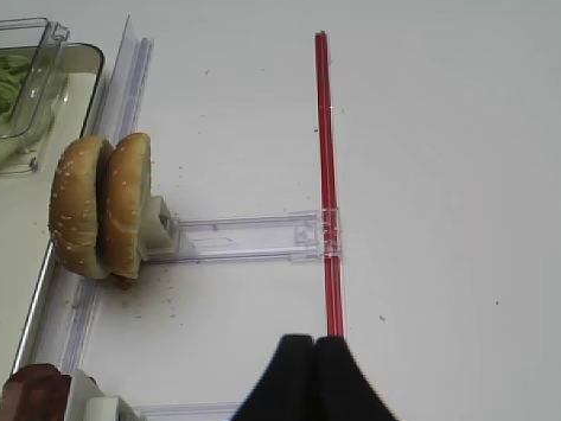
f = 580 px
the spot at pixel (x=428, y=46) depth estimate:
505 millimetres
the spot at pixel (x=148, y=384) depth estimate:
343 millimetres
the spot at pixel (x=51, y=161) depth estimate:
457 millimetres
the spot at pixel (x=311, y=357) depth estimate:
102 millimetres
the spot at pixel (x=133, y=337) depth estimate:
361 millimetres
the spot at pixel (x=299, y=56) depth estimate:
513 millimetres
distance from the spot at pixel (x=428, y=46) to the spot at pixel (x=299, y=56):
114 millimetres
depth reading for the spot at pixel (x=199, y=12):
566 millimetres
